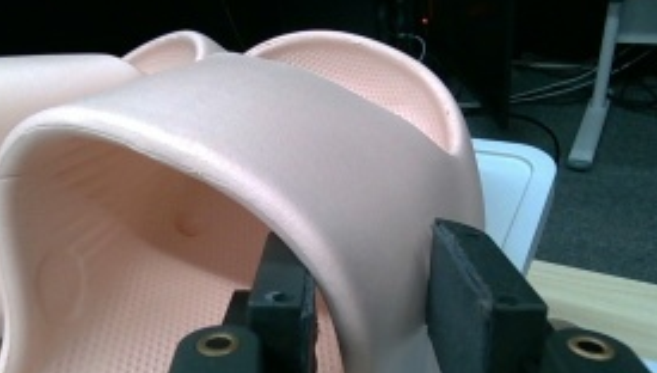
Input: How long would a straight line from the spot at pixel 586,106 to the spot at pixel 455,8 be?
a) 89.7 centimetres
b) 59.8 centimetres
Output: b) 59.8 centimetres
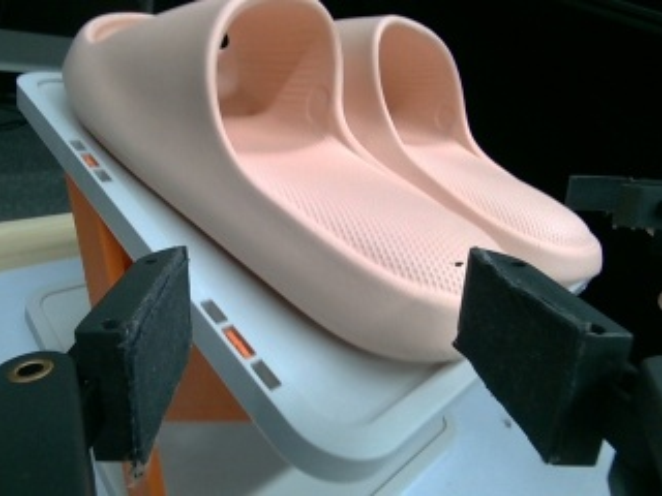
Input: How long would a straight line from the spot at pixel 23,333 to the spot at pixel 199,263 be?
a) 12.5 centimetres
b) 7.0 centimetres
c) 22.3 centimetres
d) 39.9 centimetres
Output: c) 22.3 centimetres
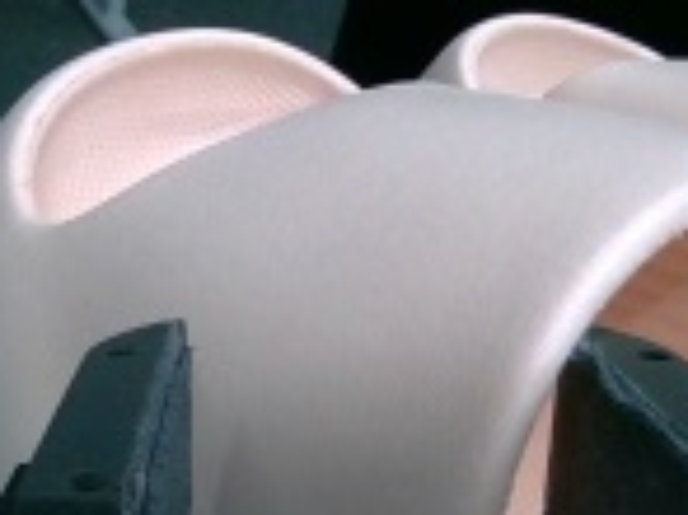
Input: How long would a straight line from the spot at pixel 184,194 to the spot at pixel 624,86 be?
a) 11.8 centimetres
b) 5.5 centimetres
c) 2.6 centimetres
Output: a) 11.8 centimetres
